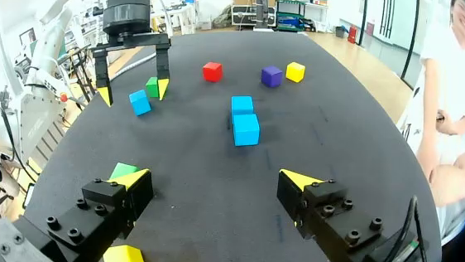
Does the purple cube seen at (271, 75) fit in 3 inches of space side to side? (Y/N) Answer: Y.
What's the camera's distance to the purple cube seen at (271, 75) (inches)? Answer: About 12.5 inches.
